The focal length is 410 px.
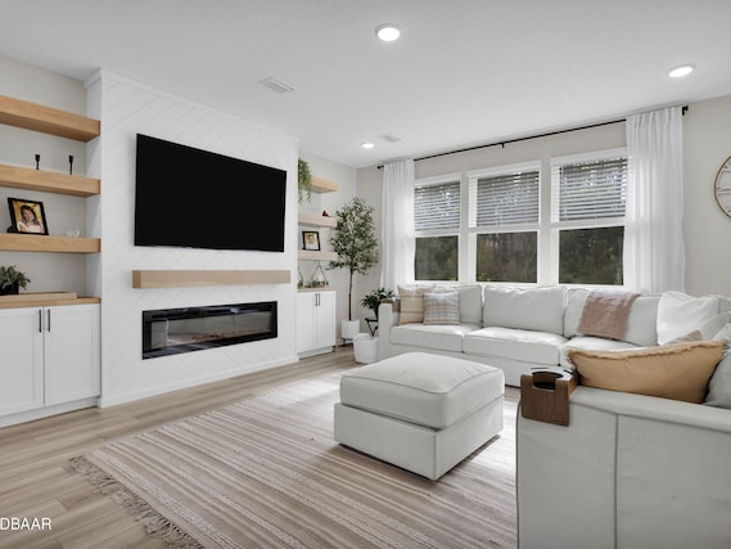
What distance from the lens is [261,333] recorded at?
15.0ft

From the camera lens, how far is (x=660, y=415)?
1239 mm

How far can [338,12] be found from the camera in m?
2.48

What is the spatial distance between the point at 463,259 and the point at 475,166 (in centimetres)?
120

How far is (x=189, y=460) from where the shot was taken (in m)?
2.35

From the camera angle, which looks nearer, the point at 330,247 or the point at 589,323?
the point at 589,323

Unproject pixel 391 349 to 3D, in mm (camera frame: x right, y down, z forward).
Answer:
(293, 854, 4650)

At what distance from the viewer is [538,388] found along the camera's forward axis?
1.39 m

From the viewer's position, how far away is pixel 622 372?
55.3 inches

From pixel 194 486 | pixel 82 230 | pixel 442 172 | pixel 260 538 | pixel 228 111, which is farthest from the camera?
pixel 442 172

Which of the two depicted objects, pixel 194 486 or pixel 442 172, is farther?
pixel 442 172

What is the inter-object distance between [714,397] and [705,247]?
3276 mm

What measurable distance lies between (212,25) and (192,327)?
8.46ft

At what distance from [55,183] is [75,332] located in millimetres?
1137

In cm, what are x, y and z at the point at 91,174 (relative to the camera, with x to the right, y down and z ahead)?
(-227, -83, 333)

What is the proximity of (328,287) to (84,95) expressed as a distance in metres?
3.28

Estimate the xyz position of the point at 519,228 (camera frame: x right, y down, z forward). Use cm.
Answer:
(186, -56, 492)

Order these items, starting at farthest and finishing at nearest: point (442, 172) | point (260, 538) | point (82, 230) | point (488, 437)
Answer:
point (442, 172) > point (82, 230) > point (488, 437) > point (260, 538)

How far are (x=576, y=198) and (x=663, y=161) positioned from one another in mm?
843

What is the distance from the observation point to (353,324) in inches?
219

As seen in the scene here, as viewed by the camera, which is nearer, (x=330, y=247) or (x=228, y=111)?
(x=228, y=111)

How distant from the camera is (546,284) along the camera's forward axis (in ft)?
15.4

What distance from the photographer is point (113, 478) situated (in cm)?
213
